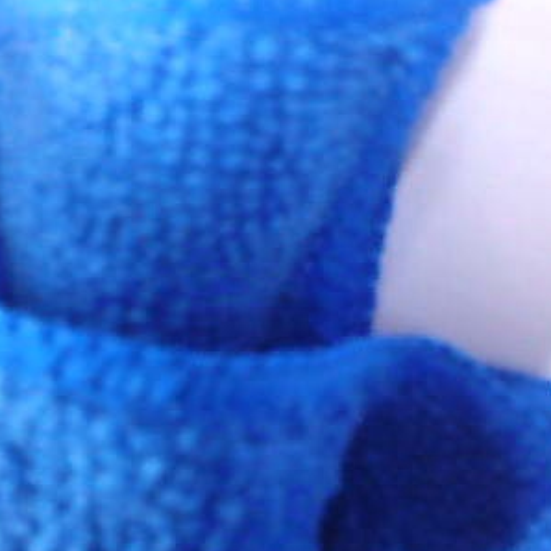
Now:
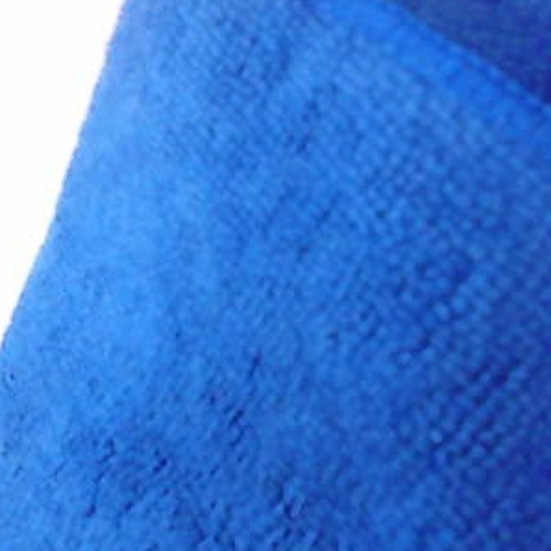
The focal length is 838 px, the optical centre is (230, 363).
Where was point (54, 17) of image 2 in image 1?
out of view
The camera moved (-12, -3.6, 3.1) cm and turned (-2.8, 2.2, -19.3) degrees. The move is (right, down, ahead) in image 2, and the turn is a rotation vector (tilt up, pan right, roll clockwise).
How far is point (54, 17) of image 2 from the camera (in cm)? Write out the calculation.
Match in image 1: out of view, so can't triangulate
Depth ≈ 19.6 cm
